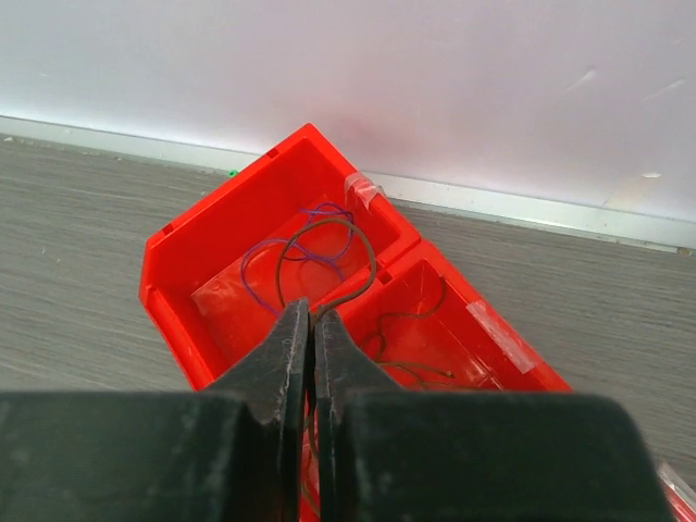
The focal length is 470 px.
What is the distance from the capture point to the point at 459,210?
0.386 m

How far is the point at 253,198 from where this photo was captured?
1.111 ft

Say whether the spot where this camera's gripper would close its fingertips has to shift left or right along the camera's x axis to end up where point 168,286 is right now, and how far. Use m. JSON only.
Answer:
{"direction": "left", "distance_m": 0.124}

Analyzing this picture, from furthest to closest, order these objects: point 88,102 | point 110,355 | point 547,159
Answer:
point 88,102 > point 110,355 > point 547,159

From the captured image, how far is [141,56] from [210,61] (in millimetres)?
59

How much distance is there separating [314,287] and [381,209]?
3.97 inches

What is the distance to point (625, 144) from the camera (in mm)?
305

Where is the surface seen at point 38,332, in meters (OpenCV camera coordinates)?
(-0.265, 0.061, 0.385)

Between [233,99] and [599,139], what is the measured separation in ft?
0.861

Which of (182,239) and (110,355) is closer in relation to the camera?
(182,239)

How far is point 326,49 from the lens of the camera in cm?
29.3

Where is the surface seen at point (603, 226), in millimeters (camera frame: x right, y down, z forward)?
(192, -26, 366)

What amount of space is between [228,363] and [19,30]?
1.018 ft

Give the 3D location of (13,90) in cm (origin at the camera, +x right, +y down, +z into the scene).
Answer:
(-33.3, -17.0, 44.5)

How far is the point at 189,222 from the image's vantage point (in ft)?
1.035

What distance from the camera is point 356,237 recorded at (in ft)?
1.210

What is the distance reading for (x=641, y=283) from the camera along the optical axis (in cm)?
33.9

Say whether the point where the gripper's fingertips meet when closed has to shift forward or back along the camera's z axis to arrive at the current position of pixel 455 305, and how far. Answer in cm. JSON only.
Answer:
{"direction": "forward", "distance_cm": 13.5}

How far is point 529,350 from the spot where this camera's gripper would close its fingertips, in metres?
0.151

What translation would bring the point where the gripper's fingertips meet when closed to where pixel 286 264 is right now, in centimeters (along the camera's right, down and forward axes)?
(-3.8, -1.4, 22.8)

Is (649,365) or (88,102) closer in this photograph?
(649,365)

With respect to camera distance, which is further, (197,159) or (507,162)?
(197,159)

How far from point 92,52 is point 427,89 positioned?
0.263 metres

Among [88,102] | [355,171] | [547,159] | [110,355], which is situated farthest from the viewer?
[88,102]

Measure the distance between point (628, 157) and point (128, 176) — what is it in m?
0.409

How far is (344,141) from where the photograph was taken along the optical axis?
380mm

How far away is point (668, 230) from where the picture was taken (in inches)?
14.24
